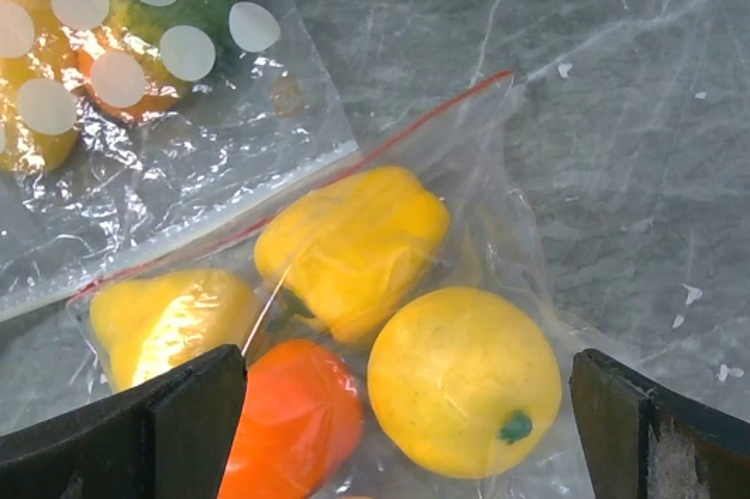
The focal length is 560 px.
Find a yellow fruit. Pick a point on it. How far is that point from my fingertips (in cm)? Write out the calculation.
Where the fingertips would meet: pixel (416, 354), depth ≈ 14.9 cm
Yellow fruit: pixel (463, 367), depth ≈ 20.7 cm
Ahead = object depth − fingertip depth = 20.7 − 14.9 = 5.8 cm
Right of the fingertips ≈ 1.6 cm
Down from the fingertips ≈ 1.1 cm
Straight-line distance = √(ahead² + right² + down²) = √(5.8² + 1.6² + 1.1²) = 6.1 cm
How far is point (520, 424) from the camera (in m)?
0.213
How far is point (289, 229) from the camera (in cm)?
24.3
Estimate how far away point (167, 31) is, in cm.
30.3
